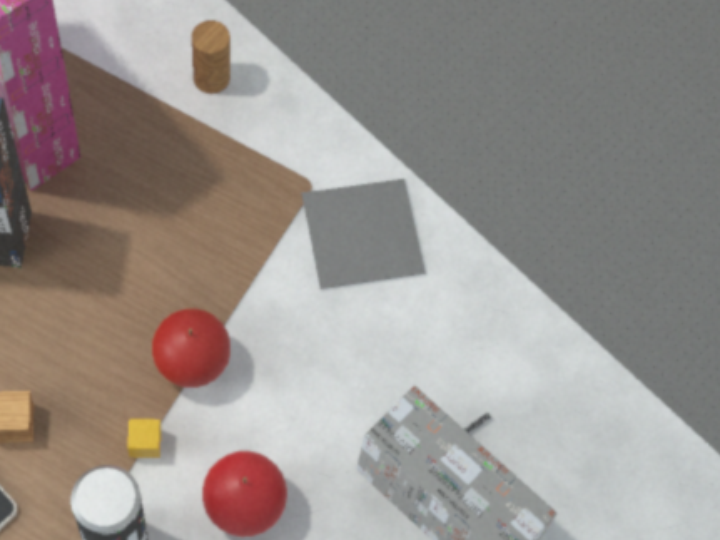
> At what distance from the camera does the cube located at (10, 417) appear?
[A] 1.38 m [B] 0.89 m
A
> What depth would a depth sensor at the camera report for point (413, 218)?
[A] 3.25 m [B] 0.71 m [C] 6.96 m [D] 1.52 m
D
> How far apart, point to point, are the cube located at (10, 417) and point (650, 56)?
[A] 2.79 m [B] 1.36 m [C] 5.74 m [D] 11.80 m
B
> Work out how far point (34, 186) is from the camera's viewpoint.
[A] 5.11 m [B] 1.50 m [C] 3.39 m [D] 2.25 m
B
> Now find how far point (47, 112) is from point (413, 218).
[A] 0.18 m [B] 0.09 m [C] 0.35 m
C
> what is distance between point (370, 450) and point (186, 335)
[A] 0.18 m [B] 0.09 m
A
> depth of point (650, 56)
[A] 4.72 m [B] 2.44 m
B
